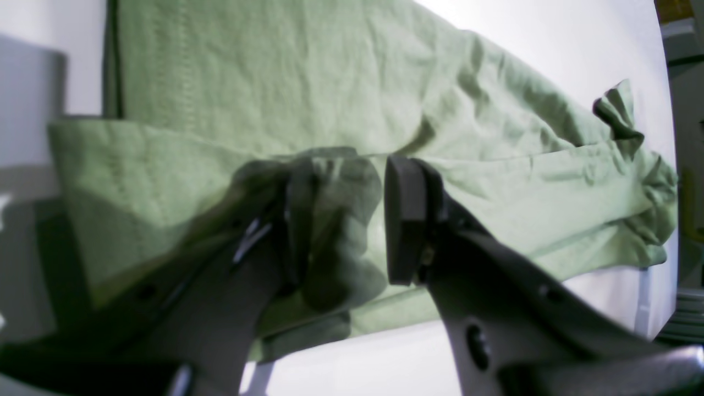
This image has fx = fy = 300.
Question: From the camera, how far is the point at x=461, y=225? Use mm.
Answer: 82mm

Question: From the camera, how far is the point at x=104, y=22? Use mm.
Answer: 108mm

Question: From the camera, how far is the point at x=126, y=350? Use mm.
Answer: 50mm

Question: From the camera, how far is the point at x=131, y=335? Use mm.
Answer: 52mm

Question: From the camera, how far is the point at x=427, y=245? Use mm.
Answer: 88mm

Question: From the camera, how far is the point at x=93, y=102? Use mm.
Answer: 103mm

